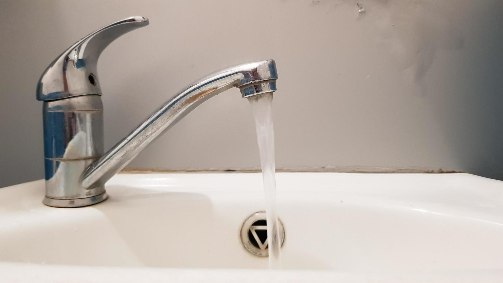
Can you estimate how wide the metal drain cover actually is? Give it in cm.
Maybe 3.4 cm.

Longest visible extent of the faucet spout? Give it in cm.
I'd say 15.1 cm.

Out of the faucet located at (x=85, y=115) and the faucet base, which has the greater longest dimension?
bigger is the faucet

For the metal drain cover and the faucet spout, which is farther from the camera?
Farther: the metal drain cover

From this photo, how wide is the faucet lever handle? Give it in cm.
Best guess: 3.9 cm.

